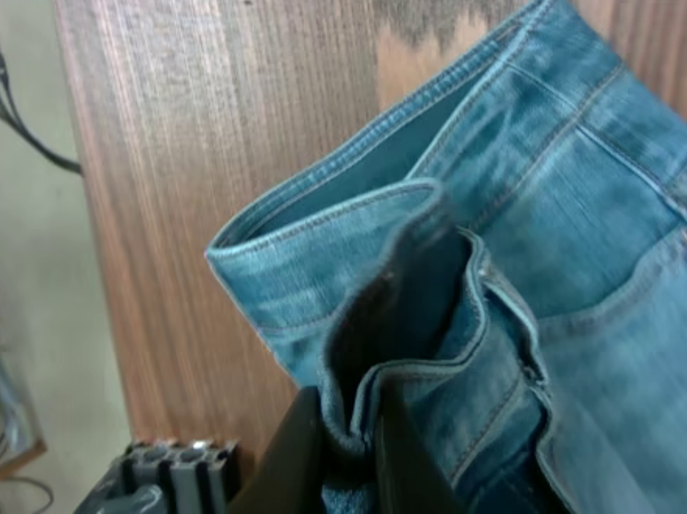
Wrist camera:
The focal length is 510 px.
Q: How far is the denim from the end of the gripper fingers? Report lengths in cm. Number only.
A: 13.0
